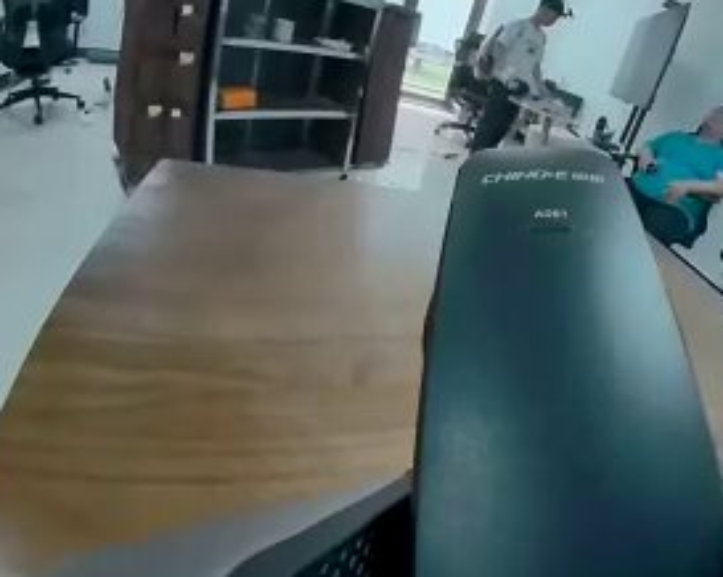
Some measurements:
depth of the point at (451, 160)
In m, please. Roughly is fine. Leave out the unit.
3.0
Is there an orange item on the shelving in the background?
Yes, there is an orange item on one of the shelves.
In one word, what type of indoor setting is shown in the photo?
Office
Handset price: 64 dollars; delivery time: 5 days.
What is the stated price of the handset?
The stated price of the handset is 64 dollars.
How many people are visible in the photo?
Two people
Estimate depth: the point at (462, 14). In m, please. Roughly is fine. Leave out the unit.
3.7
